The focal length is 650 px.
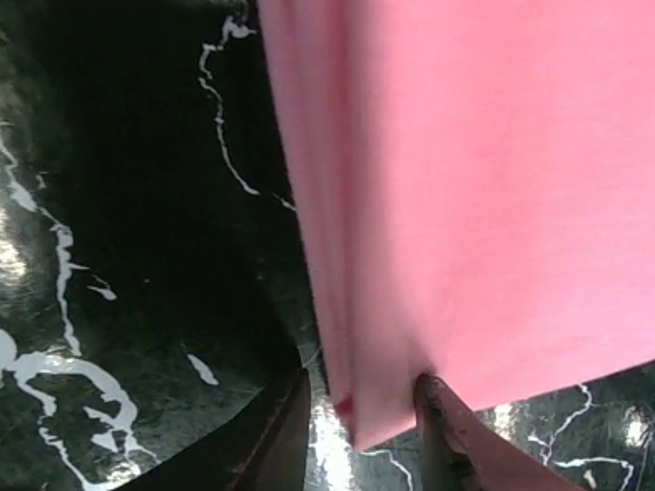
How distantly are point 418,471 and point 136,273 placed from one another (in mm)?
99

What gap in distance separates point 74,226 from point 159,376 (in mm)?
38

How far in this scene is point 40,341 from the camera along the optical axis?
0.419ft

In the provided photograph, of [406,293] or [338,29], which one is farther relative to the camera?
[406,293]

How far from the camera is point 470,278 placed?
5.28 inches

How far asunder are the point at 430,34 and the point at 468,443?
0.066 metres

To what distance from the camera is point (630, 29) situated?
0.387 feet

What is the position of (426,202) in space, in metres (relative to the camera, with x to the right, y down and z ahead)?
(0.019, -0.008, 0.124)

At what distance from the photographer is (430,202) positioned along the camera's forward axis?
12.4 cm

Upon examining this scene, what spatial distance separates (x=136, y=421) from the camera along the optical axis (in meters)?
0.142

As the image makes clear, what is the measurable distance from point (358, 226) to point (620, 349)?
0.253ft

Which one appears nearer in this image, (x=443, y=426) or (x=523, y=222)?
(x=443, y=426)

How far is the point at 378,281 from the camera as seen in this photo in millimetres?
130

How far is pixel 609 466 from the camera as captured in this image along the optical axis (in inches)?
8.07

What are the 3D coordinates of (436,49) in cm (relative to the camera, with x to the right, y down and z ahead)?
(1.8, -3.2, 11.0)

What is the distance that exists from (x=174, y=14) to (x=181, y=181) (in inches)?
1.11

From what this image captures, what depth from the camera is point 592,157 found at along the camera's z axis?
127 millimetres

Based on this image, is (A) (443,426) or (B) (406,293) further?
(B) (406,293)

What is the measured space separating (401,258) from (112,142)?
0.056 meters

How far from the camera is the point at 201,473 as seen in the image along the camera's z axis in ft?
0.276

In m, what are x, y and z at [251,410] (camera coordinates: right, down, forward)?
(-0.013, 0.029, 0.113)
